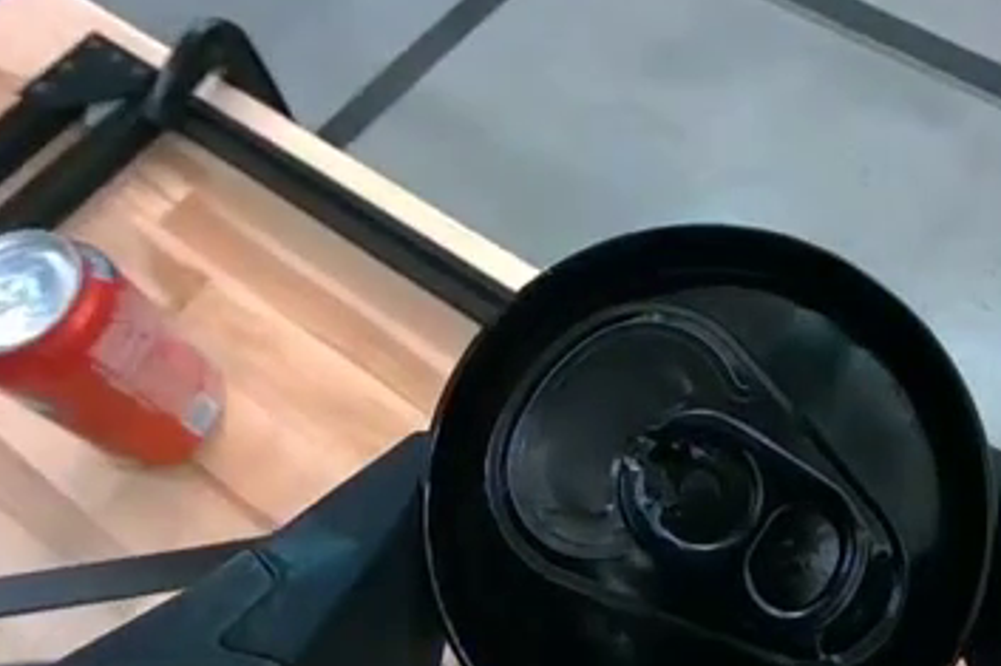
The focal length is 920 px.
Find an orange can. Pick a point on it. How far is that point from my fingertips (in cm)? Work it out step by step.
Where the fingertips would meet: pixel (719, 484), depth ≈ 10.9 cm
Orange can: pixel (52, 324), depth ≈ 34.5 cm
Ahead = object depth − fingertip depth = 34.5 − 10.9 = 23.6 cm
Right of the fingertips ≈ -22.9 cm
Down from the fingertips ≈ -1.9 cm
Straight-line distance = √(ahead² + right² + down²) = √(23.6² + (-22.9)² + (-1.9)²) = 32.9 cm
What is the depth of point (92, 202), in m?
0.52
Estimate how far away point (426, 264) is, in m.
0.47
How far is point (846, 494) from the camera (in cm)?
8.7
